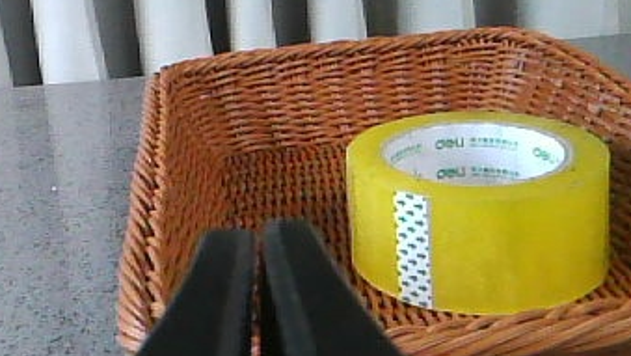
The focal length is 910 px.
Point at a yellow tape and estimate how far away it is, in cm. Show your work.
Location: (477, 207)
Endpoints: (350, 212), (607, 212)
Apparent size = 607 - 350 = 257 px
Actual size ≈ 10.2 cm
Distance from the camera = focal length * actual size / apparent size = 910 * 10.2 / 257 = 36.1 cm
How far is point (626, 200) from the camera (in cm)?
41.0
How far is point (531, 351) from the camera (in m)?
0.242
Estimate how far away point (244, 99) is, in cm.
55.6
